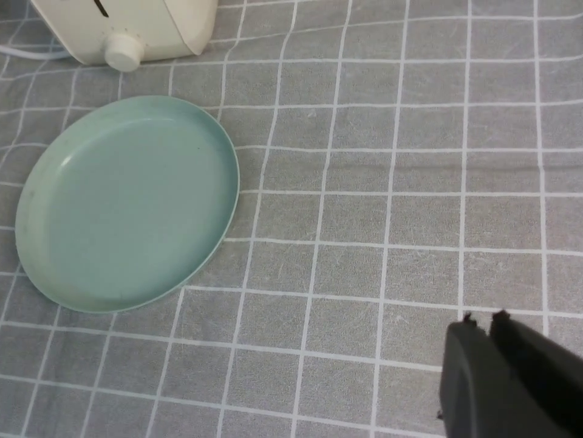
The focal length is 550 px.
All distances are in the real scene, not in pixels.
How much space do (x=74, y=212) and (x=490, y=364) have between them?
425mm

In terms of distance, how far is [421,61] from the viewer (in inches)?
17.74

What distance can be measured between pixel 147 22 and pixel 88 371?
278 mm

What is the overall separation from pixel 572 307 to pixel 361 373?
0.136 meters

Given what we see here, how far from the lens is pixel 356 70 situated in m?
0.459

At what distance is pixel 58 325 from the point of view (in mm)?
417

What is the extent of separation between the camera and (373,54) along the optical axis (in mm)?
462

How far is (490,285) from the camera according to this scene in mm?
365

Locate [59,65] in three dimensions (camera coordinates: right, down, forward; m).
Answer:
(-0.227, -0.151, 0.536)

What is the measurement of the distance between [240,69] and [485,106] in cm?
20.4

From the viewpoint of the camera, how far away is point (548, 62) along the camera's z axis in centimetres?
42.7

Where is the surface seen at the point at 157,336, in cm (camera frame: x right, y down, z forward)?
(-9.8, 8.6, 39.7)

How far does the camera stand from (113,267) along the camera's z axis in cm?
42.8

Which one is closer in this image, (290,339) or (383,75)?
(290,339)

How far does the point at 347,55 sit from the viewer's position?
1.528ft

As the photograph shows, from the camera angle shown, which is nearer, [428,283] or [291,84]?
[428,283]

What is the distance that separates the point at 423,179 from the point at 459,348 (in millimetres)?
317

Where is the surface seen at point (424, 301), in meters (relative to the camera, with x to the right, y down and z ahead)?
(0.088, 0.055, 0.369)

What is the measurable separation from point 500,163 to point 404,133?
7.2 centimetres

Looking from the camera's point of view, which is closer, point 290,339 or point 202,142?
point 290,339

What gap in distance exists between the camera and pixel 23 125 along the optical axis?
0.508 metres
